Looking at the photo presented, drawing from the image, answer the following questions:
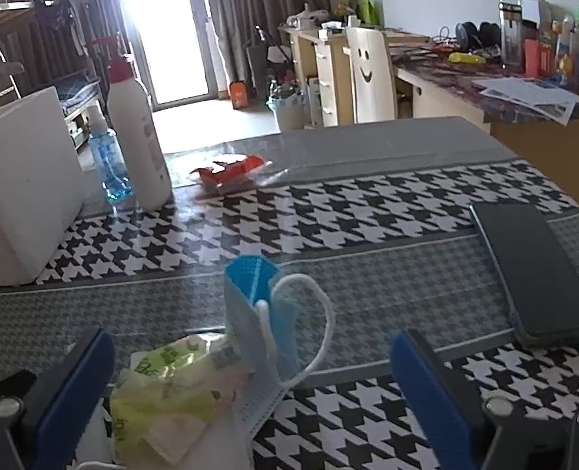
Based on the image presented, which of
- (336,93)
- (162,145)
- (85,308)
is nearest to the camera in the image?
(85,308)

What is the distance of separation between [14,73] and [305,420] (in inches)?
88.64

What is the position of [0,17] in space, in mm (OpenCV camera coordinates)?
(-2044, -1600, 1614)

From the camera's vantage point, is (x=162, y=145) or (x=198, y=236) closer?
(x=198, y=236)

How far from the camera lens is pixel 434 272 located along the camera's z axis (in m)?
0.263

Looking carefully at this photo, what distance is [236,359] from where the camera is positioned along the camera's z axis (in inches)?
7.27

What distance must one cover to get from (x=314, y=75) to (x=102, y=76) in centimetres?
223.1

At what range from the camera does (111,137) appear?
0.377 metres

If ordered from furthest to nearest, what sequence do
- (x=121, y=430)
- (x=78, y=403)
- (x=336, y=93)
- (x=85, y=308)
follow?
(x=336, y=93), (x=85, y=308), (x=121, y=430), (x=78, y=403)

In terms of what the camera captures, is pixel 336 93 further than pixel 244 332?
Yes

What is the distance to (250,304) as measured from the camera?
0.142 m

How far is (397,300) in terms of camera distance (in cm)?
24.5

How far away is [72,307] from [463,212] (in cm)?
36.8

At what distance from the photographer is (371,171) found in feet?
1.318

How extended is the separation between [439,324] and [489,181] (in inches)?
8.83

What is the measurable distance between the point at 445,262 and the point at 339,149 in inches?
9.42

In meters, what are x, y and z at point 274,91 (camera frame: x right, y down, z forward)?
(-0.091, -1.030, 2.456)

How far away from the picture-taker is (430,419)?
8.0 cm

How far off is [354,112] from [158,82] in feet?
9.541

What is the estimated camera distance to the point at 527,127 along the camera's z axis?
1.800 ft

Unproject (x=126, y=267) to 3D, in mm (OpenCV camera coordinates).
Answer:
(-148, 30, 305)

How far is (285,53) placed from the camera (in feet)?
9.355

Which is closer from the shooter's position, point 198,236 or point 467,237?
point 467,237
